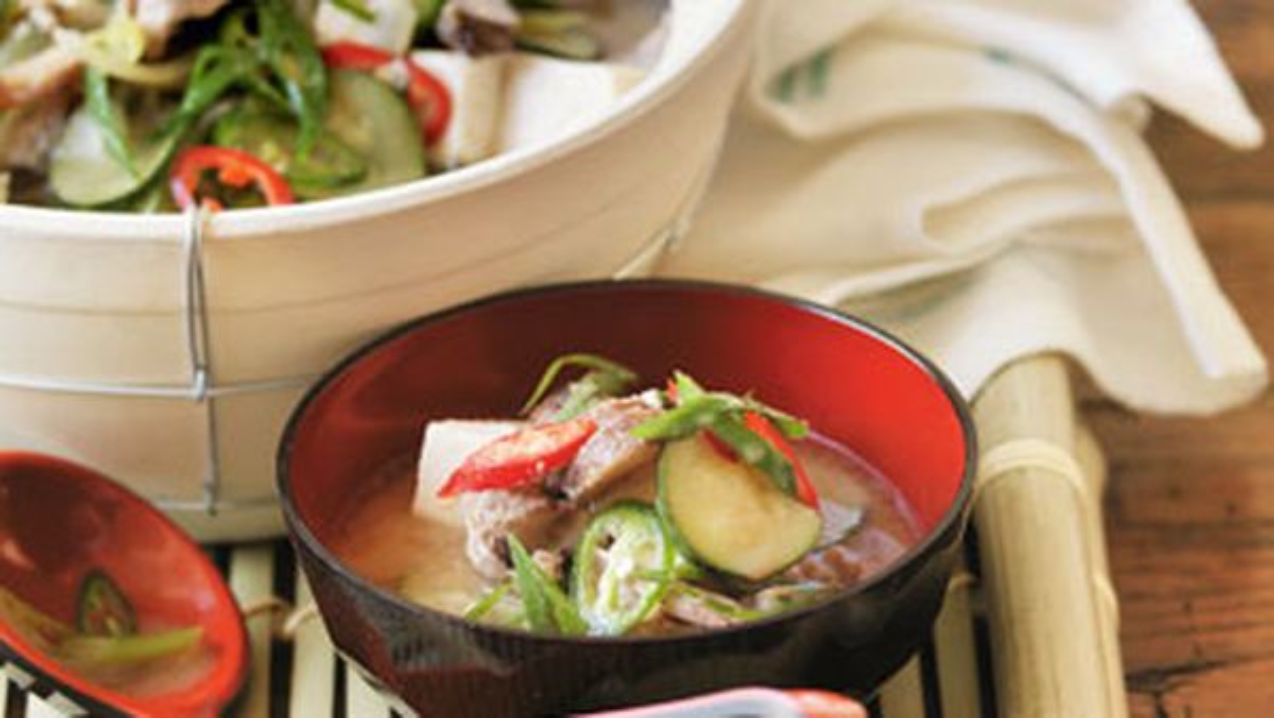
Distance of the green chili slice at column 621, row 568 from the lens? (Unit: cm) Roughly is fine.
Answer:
approximately 60 cm
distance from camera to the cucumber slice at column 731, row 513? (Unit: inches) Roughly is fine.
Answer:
approximately 24 in
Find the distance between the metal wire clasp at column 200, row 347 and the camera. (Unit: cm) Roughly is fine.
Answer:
approximately 65 cm
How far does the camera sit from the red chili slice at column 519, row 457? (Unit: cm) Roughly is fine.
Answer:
approximately 62 cm
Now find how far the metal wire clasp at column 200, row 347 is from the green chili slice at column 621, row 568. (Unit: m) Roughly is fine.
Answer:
approximately 0.11 m
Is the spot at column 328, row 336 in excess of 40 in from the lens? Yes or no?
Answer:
no
